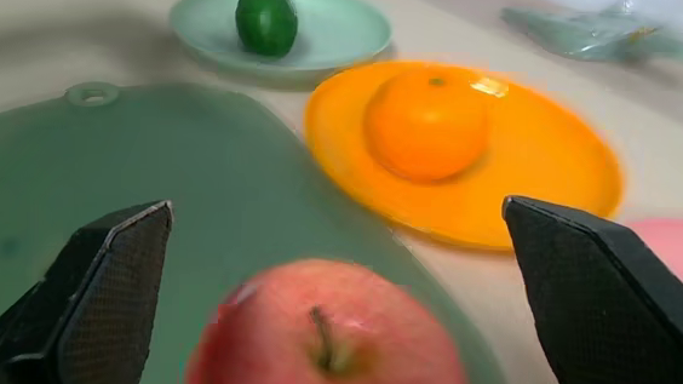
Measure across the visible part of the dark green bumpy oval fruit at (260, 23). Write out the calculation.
True size ≈ 5.0 cm
Edges: (236, 23), (297, 23)
Apparent size = 297 - 236 = 61 px
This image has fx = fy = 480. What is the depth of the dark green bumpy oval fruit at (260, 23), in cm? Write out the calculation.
Distance from the camera = focal length × true size / apparent size = 480 × 5.0 / 61 = 39.3 cm
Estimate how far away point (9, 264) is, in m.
0.214
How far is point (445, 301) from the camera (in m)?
0.222
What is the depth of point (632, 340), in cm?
6.4
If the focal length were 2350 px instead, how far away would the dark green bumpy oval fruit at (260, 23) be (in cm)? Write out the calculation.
Distance from the camera = focal length × true size / apparent size = 2350 × 5.0 / 61 = 192.6 cm
